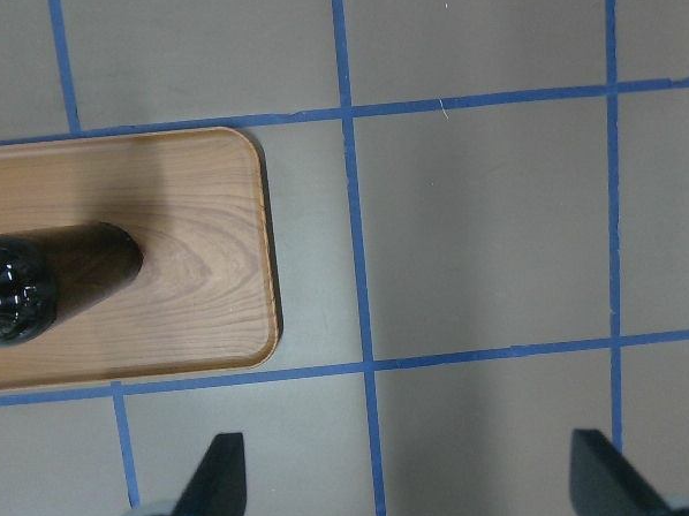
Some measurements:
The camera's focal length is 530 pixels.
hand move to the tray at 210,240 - 15.6cm left, 3.1cm up and 33.8cm forward
